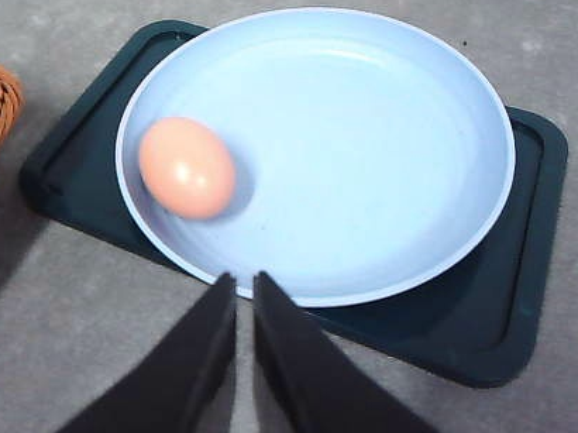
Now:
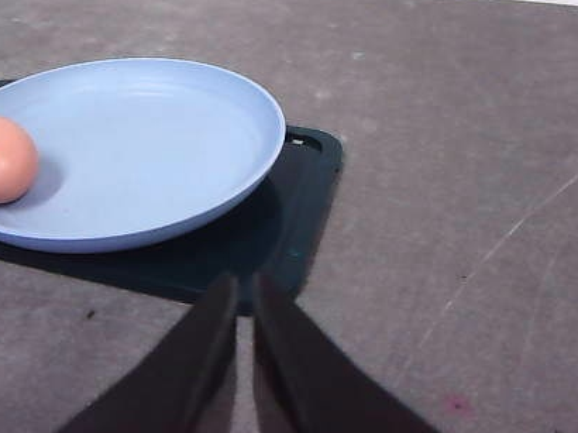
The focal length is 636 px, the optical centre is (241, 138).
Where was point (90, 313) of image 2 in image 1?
hidden
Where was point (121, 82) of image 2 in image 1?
[300, 38]
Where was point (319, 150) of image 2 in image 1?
[539, 147]
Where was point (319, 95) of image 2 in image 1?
[527, 45]
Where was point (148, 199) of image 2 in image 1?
[349, 215]
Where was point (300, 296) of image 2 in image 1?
[530, 366]
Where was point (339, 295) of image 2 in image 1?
[575, 365]
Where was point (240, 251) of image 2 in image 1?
[459, 297]
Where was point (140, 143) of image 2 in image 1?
[329, 128]
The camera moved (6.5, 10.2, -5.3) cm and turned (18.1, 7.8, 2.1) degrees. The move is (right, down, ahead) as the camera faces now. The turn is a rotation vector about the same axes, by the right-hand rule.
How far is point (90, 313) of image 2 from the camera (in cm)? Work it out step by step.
Same point in image 1: hidden, so can't triangulate
Estimated depth ≈ 28.8 cm
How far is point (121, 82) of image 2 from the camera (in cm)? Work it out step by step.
Same point in image 1: (300, 38)
Lens distortion: small
Without the rotation = (300, 38) rotated by (-18.1, -7.8, -2.1) degrees = (213, 240)
Parallax in y = 240 − 82 = 158 px
Pixels from centre = 240 − 138 = 102 px
Depth = (focal length × move down − pixels from centre × move ahead) ÷ parallax = (636 × 10.2 − 102 × (-5.3)) ÷ 158 = (6487.2 − (-540.6)) ÷ 158 = 7027.8 ÷ 158 = 44.5 cm
